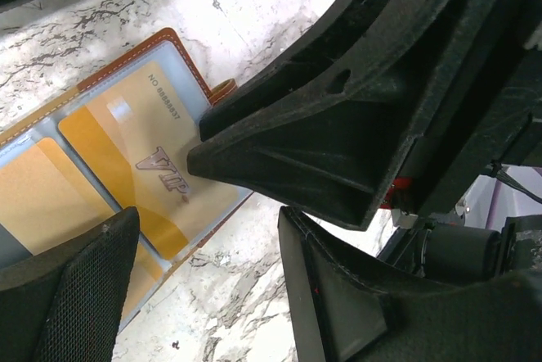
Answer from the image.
1. Sighting down the gripper, is the gold card located at 129,132 within 20 mm of that line?
nope
2. Distance, please: fingertips to the card holder located at 88,160. (Unit: mm)
58 mm
3. how far do the fingers have to go forward to get to the gold card located at 129,132
(Unit: mm)
38 mm
